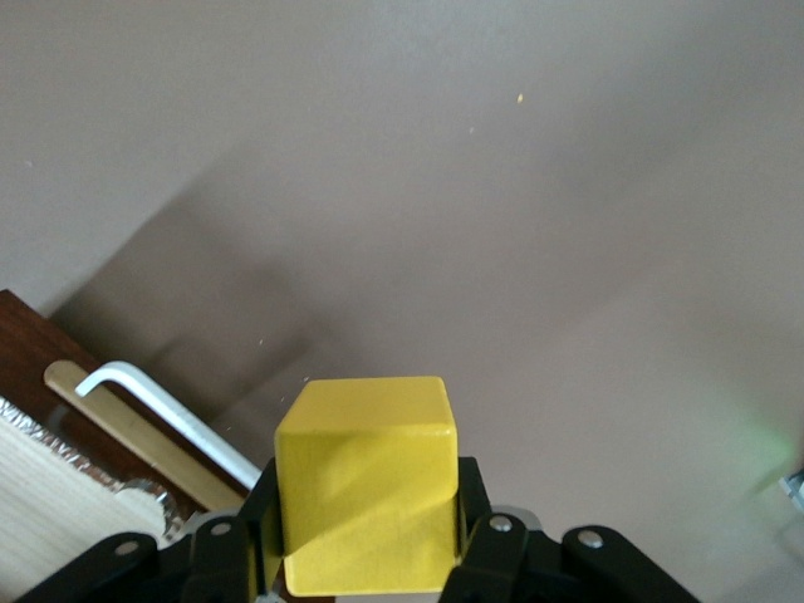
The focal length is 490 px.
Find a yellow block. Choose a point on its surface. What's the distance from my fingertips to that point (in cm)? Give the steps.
Where the fingertips would meet: pixel (373, 480), depth ≈ 16.4 cm
Yellow block: pixel (367, 446), depth ≈ 12.9 cm
Forward = object depth - fingertip depth = 12.9 - 16.4 = -3.5 cm
Right of the fingertips ≈ 0.1 cm
Down from the fingertips ≈ -2.2 cm
Distance = √(forward² + right² + down²) = √((-3.5)² + 0.1² + (-2.2)²) = 4.1 cm
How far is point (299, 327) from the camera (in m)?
0.448
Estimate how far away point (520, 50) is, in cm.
37.8
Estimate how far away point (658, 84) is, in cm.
39.0
